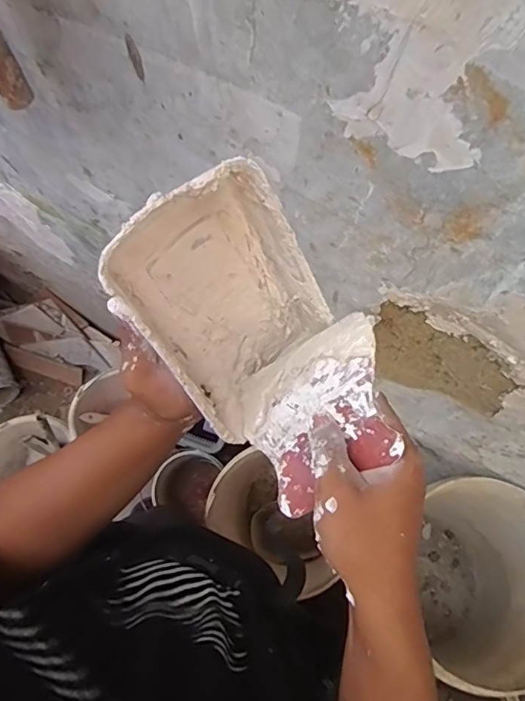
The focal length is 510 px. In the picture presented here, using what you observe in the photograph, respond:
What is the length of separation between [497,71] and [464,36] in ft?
0.090

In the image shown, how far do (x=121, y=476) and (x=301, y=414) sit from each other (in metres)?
0.151

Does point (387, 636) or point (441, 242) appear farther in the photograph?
point (441, 242)

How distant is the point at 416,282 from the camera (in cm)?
50.1

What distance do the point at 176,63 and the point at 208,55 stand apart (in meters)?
0.036

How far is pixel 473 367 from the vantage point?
603 mm

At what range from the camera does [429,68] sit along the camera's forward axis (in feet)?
0.995

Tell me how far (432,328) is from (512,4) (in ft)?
1.207

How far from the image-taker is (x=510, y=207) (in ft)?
1.184

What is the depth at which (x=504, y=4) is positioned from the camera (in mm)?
255

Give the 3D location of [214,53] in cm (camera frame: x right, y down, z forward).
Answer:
(-3.5, -21.7, 37.9)

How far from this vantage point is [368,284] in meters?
0.548

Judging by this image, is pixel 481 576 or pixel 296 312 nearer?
pixel 296 312

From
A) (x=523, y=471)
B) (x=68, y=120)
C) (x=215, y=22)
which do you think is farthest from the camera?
(x=523, y=471)

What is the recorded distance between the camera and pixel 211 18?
0.353 meters

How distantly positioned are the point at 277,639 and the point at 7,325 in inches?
53.46

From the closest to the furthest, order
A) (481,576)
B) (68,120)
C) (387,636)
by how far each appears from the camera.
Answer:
(387,636), (68,120), (481,576)

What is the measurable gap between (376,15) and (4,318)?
145.7cm

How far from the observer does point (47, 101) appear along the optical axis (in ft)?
1.853

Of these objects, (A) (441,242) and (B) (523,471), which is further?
(B) (523,471)

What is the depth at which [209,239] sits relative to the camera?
0.331m

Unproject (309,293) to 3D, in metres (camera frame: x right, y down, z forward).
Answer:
(0.032, -0.039, 0.347)

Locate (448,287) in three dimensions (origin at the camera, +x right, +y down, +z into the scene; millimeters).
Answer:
(176, -59, 482)
